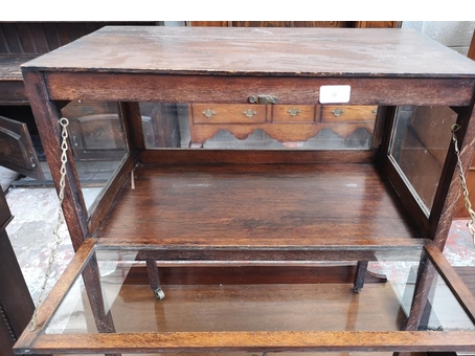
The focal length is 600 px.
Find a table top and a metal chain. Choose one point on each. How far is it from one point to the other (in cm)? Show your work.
Table top: pixel (262, 51), depth ≈ 89.9 cm
Metal chain: pixel (59, 221), depth ≈ 87.0 cm
Offset in the image plane ≈ 38.7 cm
Depth offset = 89.9 − 87.0 = 2.9 cm
Straight-line distance = √(offset in the image plane² + depth offset²) = √(38.7² + 2.9²) = 38.8 cm
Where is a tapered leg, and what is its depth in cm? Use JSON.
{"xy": [409, 326], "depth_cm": 104.2}
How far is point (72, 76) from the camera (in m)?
0.823
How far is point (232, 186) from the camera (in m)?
1.102
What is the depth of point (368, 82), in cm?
82.5
